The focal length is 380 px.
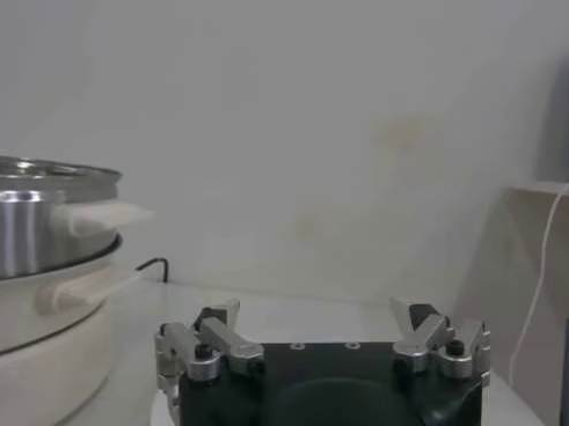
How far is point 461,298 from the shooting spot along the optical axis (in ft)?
2.257

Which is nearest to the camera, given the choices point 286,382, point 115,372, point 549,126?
point 286,382

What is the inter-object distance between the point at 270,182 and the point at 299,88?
17.0 centimetres

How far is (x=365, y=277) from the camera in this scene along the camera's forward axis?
691 millimetres

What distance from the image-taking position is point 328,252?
688mm

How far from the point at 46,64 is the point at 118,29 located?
0.140 metres

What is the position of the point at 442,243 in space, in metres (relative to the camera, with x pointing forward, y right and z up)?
(0.677, 0.287, -0.056)

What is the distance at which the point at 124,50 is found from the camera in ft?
2.175

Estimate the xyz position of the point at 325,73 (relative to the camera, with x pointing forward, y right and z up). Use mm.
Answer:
(653, 71, 241)

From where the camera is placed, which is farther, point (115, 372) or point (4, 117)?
point (4, 117)

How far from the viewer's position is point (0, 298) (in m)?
0.272

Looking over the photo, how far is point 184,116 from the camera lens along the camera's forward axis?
670 mm

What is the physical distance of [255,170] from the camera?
0.676m

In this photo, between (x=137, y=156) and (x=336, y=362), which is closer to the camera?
(x=336, y=362)

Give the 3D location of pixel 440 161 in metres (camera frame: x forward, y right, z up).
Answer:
(0.659, 0.277, 0.091)

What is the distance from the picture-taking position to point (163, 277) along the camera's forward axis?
70.3 cm

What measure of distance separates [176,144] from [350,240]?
35.3cm

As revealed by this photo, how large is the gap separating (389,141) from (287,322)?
35.3cm

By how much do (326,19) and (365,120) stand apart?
186 mm

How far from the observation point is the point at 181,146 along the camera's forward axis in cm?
67.6

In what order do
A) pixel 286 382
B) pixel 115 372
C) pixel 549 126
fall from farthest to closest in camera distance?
1. pixel 549 126
2. pixel 115 372
3. pixel 286 382

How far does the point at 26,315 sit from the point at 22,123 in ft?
1.746
